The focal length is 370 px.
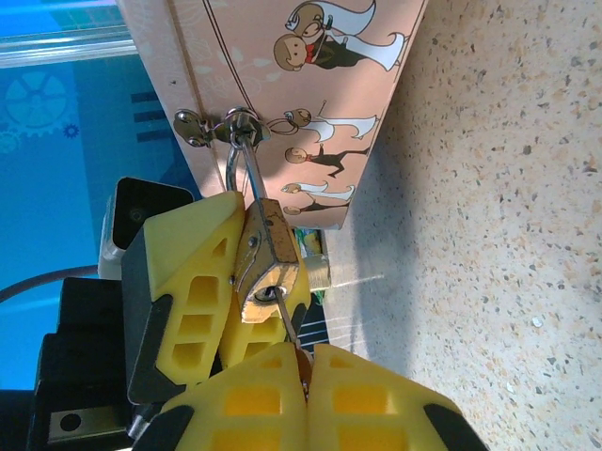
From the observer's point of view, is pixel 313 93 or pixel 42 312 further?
pixel 42 312

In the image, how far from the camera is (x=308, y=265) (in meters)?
0.54

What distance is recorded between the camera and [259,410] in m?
0.07

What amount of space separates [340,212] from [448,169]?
2.44 inches

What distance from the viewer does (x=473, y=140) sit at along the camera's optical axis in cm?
15.3

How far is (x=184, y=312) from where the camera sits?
0.11 metres

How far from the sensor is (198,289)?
0.12m

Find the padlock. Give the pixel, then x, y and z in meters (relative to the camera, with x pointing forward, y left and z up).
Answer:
[266, 245], at (0.101, 0.010, -0.004)

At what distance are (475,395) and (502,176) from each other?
0.12 m

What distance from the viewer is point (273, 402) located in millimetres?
72

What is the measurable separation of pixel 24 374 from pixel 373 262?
27.86 inches

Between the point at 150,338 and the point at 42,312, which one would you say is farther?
the point at 42,312

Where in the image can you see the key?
[290,331]

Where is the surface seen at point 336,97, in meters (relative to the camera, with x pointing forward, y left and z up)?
(0.136, -0.013, 0.049)

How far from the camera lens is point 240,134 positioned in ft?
0.46

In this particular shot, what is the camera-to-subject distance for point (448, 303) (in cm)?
19.9

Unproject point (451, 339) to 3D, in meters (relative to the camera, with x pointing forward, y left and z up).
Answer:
(0.202, -0.083, -0.061)

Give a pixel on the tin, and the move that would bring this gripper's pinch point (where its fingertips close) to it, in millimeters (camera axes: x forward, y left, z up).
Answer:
(329, 65), offset (30, -8, 90)

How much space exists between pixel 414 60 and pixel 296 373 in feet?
0.57

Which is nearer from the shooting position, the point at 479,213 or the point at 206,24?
the point at 206,24
